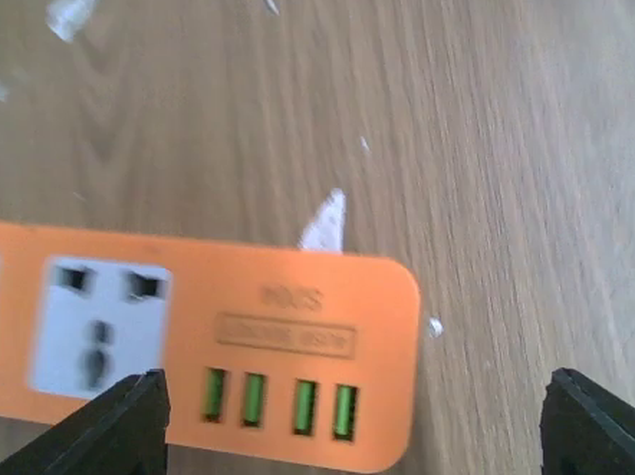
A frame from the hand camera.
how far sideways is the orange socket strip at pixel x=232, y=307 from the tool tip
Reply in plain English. Laterally, the orange socket strip at pixel x=232, y=307 lies away from the gripper tips by 28 millimetres left.
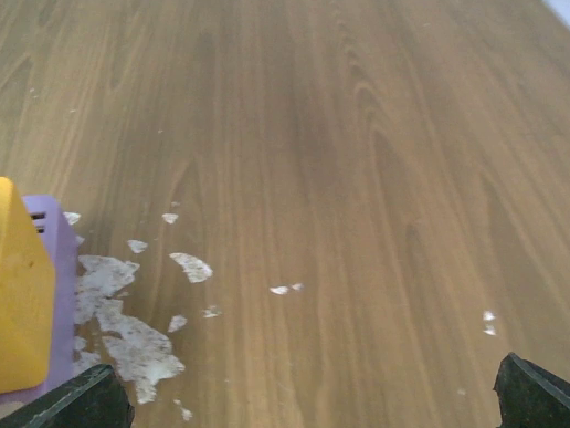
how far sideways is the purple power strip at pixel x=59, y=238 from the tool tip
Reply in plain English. Laterally, the purple power strip at pixel x=59, y=238 lies away from the gripper tips by 127 millimetres left.
